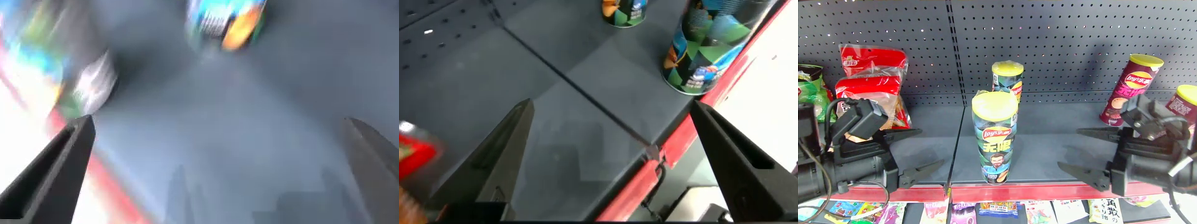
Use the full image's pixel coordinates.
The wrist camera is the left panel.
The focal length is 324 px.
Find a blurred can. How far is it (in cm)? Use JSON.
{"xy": [228, 6], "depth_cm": 23.7}
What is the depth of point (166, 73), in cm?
25.9
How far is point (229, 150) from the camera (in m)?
0.230
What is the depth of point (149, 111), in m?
0.242
